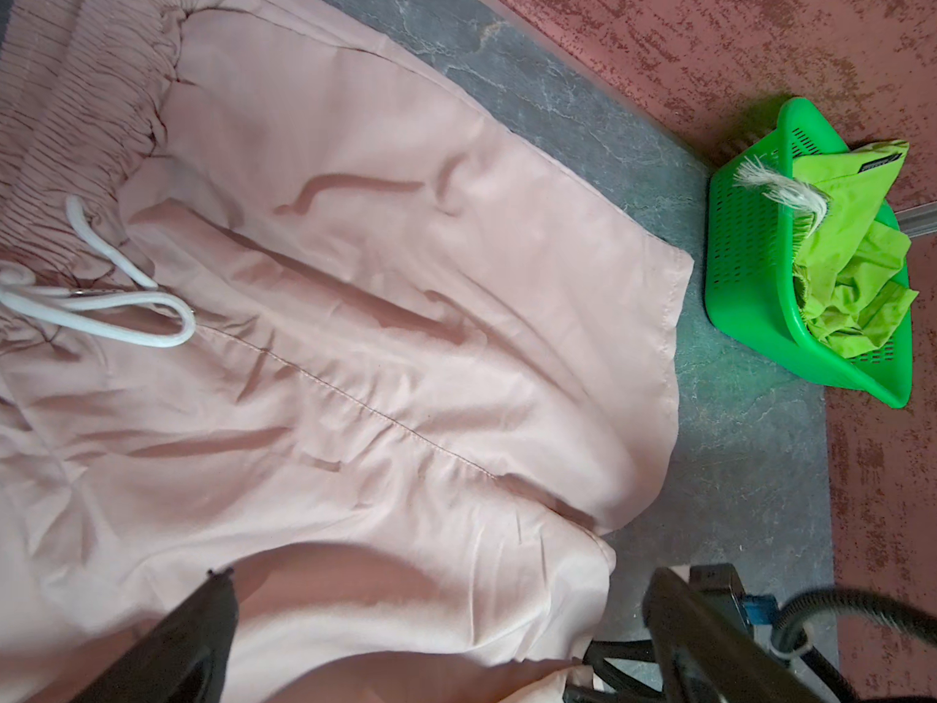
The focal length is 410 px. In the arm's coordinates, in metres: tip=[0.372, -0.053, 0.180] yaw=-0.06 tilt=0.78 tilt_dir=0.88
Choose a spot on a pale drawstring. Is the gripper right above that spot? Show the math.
Pale drawstring: at (2, 281)
Going straight down, the gripper lands at: (293, 496)
Error right in the picture ~ -0.123 m
Error up in the picture ~ 0.093 m
Picture right, in the arm's axes = (cos(yaw), sin(yaw)) = (cos(-0.06), sin(-0.06)) = (0.998, -0.060)
Picture up, in the arm's axes = (-sin(yaw), cos(yaw)) = (0.060, 0.998)
Move = error right * picture right + error up * picture up = -0.123 * (0.998, -0.060) + 0.093 * (0.060, 0.998) = (-0.117, 0.100) m
New position = tip + move = (0.372, -0.053) + (-0.117, 0.100) = (0.255, 0.047) m
Distance to move = sqrt((-0.117)**2 + 0.100**2) = 0.154 m
Lined up (within 0.02 m)? 0.154 >= 0.02, so no
